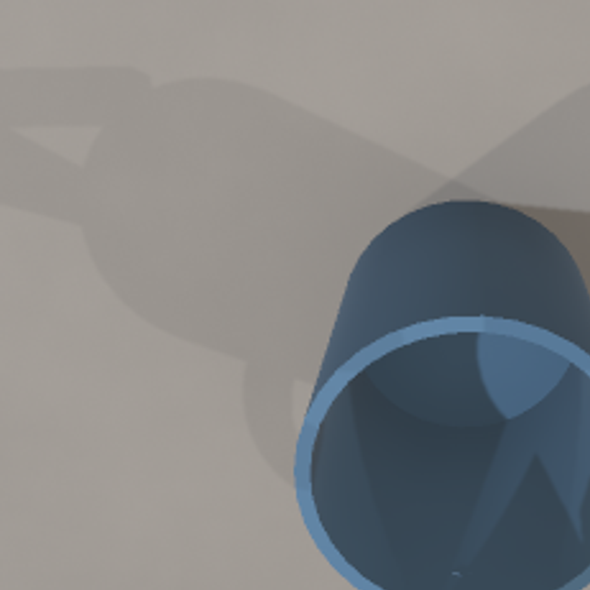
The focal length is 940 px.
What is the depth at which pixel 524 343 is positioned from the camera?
0.796ft

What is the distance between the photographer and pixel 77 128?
0.247 m

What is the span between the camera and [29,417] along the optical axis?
278mm

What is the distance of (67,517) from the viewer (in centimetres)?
28.7

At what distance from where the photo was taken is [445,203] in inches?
9.30

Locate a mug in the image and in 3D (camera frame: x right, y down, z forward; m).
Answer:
(468, 427), at (0.048, 0.036, 0.253)
